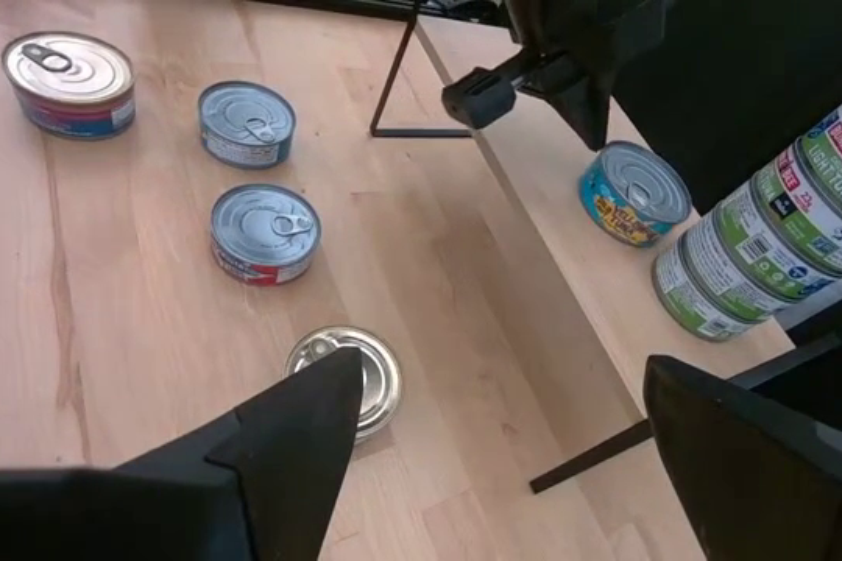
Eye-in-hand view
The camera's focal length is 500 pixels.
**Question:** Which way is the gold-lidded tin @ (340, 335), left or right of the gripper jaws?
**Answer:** left

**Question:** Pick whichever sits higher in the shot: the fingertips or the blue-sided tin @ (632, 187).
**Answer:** the blue-sided tin @ (632, 187)

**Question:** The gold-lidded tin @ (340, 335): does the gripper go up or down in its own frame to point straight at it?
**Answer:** down

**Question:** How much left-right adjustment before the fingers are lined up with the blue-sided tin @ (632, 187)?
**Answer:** 11.8 centimeters to the right

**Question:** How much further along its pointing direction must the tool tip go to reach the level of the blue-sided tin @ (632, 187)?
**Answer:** ~28.6 centimeters

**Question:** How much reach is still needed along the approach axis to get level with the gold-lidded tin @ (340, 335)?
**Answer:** ~23.9 centimeters

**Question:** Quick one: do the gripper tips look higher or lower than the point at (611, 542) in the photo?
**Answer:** higher

